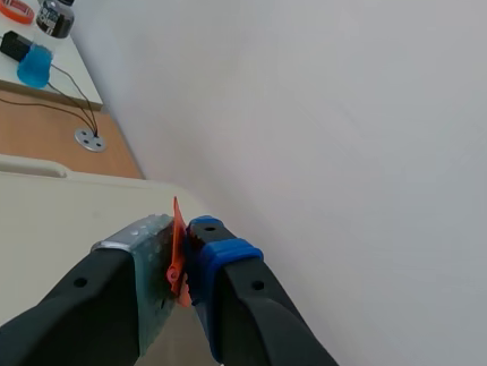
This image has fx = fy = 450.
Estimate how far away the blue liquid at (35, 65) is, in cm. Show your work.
Physical size ~ 9.0 cm
Endpoints: (29, 86), (42, 47)
Apparent size = sqrt((42 - 29)**2 + (86 - 47)**2) = 41 px
Distance from the camera = focal length * physical size / apparent size = 450 * 9.0 / 41 = 98.8 cm
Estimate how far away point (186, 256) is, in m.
0.126
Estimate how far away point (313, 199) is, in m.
0.713
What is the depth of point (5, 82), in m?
0.945
